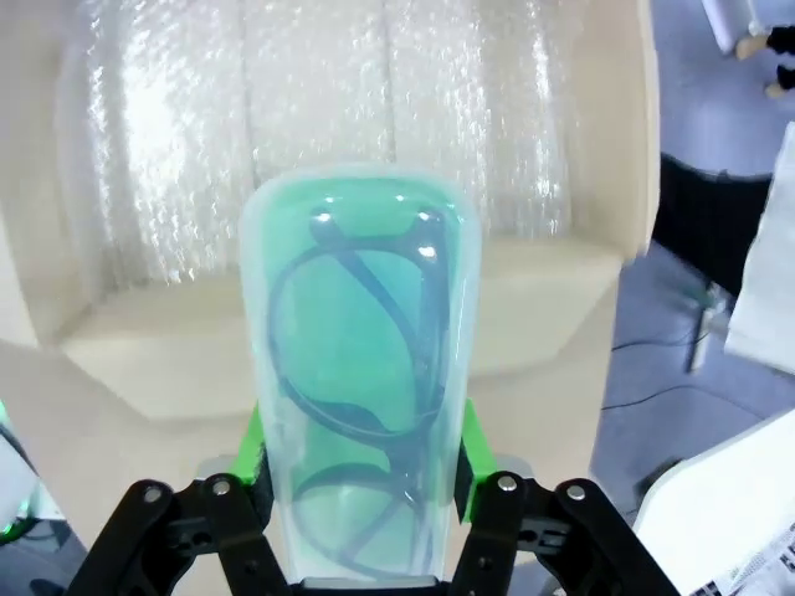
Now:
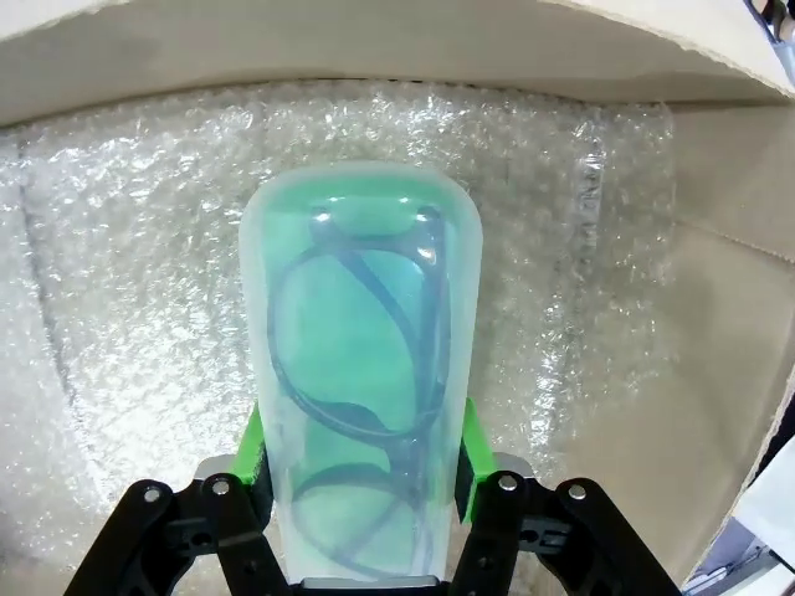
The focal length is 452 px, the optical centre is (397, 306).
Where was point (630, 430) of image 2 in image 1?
[589, 53]
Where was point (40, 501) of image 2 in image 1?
[188, 185]
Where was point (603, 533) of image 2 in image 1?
on the gripper
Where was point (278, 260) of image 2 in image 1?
moved
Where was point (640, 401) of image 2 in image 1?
[587, 35]
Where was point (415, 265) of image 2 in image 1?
moved
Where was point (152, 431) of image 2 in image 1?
[306, 92]
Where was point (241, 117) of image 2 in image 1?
out of view
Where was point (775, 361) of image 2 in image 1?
out of view
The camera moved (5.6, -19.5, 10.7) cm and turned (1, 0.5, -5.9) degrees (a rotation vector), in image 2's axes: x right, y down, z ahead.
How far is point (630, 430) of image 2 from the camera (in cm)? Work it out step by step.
Same point in image 1: (589, 53)
Lens distortion: too large to triangulate
Estimated depth ~ 14.6 cm
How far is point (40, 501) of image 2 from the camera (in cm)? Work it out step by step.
Same point in image 1: (188, 185)
Lens distortion: too large to triangulate
Estimated depth ~ 17.0 cm
